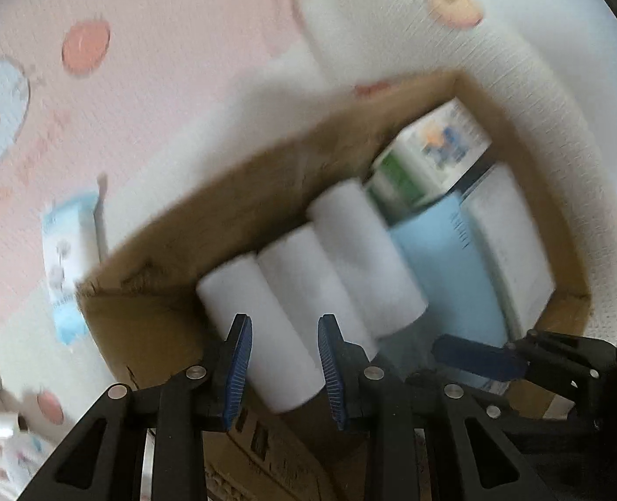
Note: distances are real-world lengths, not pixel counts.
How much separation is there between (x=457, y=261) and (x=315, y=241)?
0.093m

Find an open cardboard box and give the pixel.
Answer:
[250,168]

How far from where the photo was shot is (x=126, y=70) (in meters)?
0.210

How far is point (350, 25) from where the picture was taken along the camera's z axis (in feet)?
0.673

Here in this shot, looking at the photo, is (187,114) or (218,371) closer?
(218,371)

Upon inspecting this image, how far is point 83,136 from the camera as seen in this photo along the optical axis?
0.737ft

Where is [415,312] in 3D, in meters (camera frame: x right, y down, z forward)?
(0.065, 0.037, 0.151)

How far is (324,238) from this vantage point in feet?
0.541

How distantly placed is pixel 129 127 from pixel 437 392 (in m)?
0.392

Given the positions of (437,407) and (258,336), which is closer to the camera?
(437,407)

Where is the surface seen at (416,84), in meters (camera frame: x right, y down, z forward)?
(0.067, -0.101, 0.131)

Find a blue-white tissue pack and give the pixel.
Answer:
[67, 260]

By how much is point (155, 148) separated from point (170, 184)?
6.0 cm

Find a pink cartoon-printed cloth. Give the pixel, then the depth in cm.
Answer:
(119, 116), 24.6 cm

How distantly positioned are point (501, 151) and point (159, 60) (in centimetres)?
37.1

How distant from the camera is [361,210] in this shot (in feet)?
0.521

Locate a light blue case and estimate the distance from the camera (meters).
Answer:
(438, 260), 0.157 meters

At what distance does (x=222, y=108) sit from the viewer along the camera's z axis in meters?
0.296

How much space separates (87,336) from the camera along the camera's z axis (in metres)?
0.227

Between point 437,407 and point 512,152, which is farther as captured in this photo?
point 512,152

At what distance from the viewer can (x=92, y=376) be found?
220 mm
